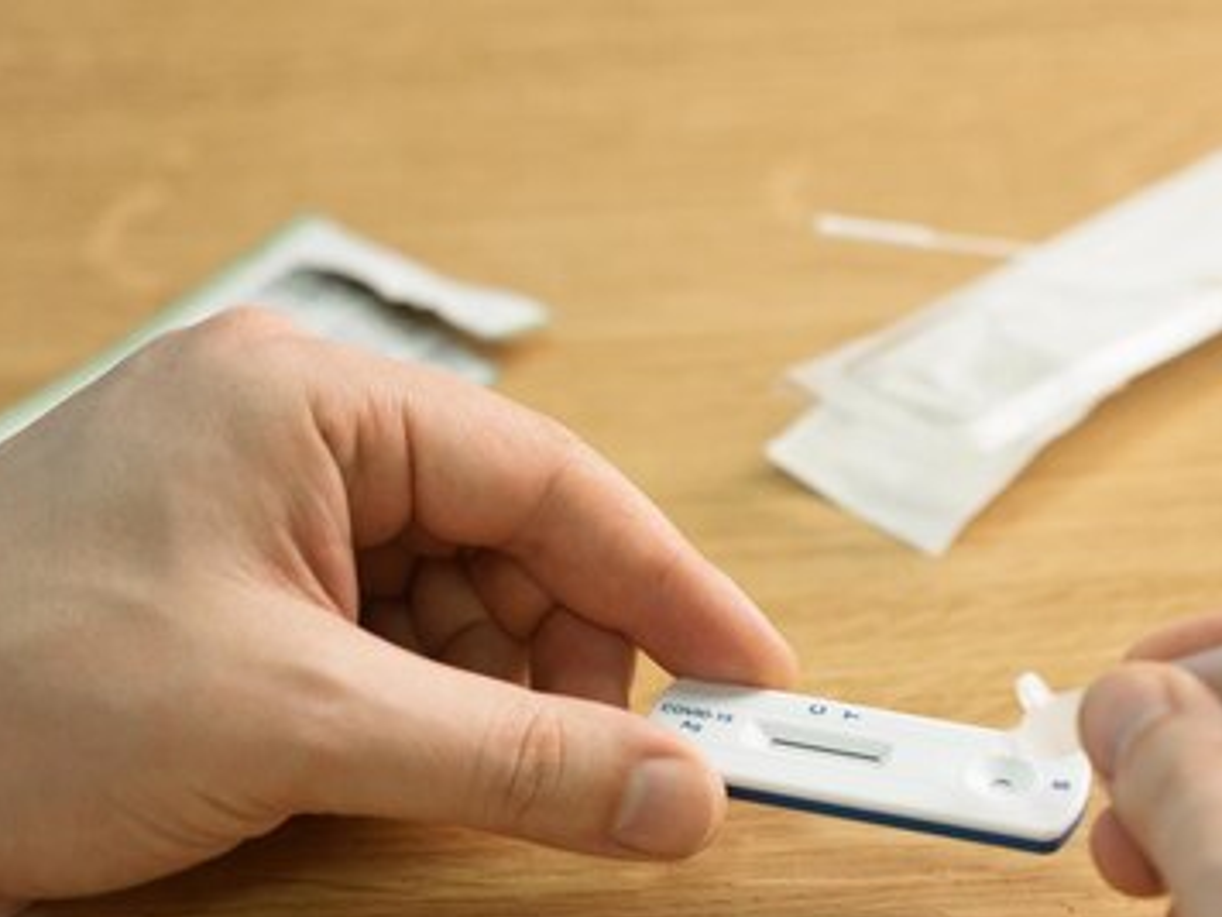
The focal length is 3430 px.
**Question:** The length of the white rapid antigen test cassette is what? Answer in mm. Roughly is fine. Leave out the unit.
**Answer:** 63

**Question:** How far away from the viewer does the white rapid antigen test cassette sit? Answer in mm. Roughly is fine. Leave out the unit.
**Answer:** 495

